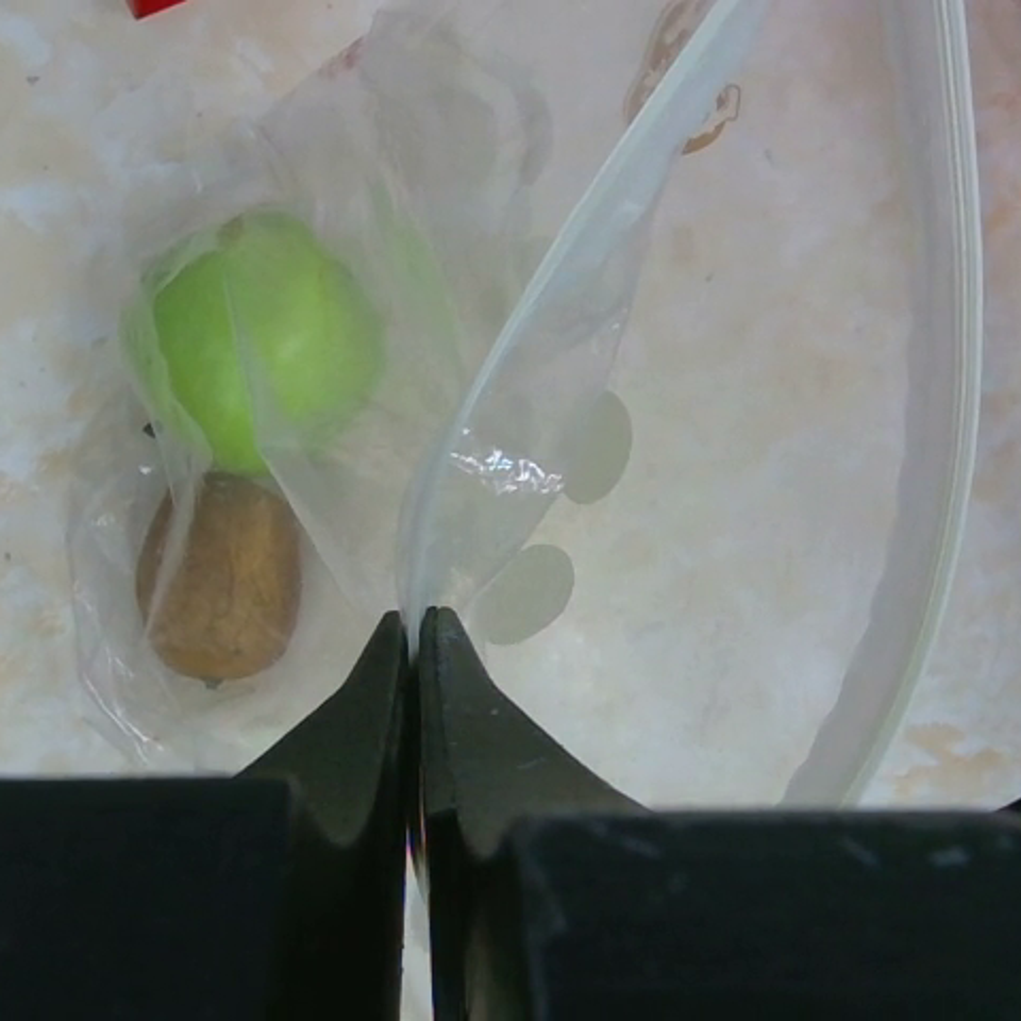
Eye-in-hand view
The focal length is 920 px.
**3.9 cm of clearance, enough for the brown kiwi located at x=222, y=622? True or false?**
false

**How far is the green round fruit located at x=252, y=296 from where the picture was taken (centimetres)?**
28

**camera to the brown kiwi located at x=222, y=622 distance pls
Answer in centimetres.**
29

